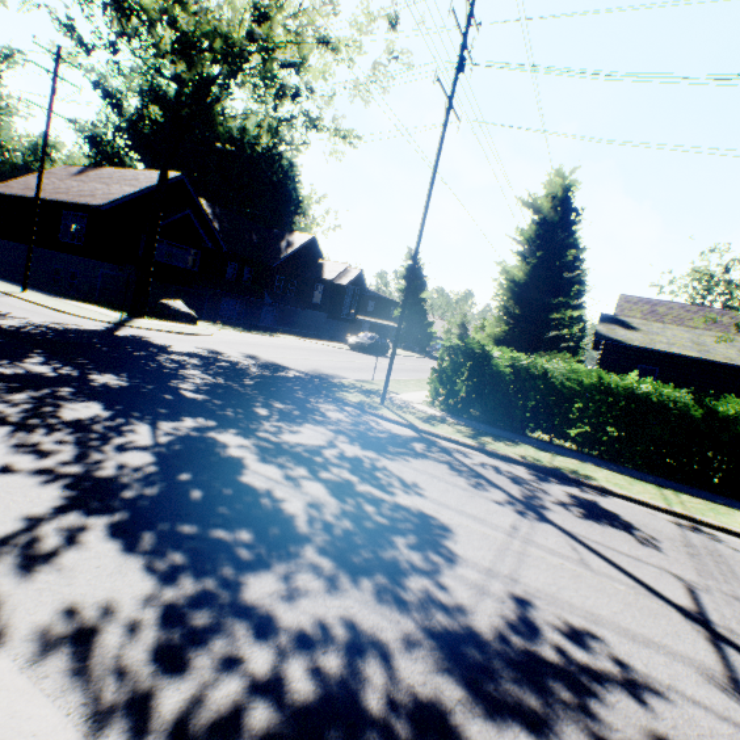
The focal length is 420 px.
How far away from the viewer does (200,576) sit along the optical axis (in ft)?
11.6

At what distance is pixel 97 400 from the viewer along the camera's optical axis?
757cm

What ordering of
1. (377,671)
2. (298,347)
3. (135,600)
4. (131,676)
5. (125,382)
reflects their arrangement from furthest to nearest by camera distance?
(298,347), (125,382), (135,600), (377,671), (131,676)

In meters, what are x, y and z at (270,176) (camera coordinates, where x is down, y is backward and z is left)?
(-25.06, -54.71, 12.69)

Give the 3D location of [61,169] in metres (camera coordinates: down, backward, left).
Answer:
(-17.46, -37.69, 26.83)

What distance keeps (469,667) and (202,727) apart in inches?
72.7

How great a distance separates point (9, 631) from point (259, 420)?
5807 mm

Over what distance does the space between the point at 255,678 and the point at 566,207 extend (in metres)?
20.1

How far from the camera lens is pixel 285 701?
2581mm

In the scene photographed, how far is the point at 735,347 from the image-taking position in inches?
911

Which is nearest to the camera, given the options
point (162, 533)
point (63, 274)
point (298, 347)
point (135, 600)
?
point (135, 600)

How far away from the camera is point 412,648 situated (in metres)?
3.20

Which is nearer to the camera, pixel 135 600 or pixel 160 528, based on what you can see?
pixel 135 600

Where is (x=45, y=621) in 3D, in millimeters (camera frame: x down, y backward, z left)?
(1623, -2830, 2092)

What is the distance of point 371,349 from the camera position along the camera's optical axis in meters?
34.2

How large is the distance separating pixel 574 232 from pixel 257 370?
568 inches

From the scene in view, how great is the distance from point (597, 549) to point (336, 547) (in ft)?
12.5

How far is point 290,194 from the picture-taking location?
6118 centimetres

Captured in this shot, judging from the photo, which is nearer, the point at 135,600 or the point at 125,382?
the point at 135,600

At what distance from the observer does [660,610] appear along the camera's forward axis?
446cm

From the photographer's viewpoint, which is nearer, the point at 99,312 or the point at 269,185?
the point at 99,312

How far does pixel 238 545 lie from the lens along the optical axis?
4.09 meters

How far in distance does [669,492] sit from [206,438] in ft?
32.8
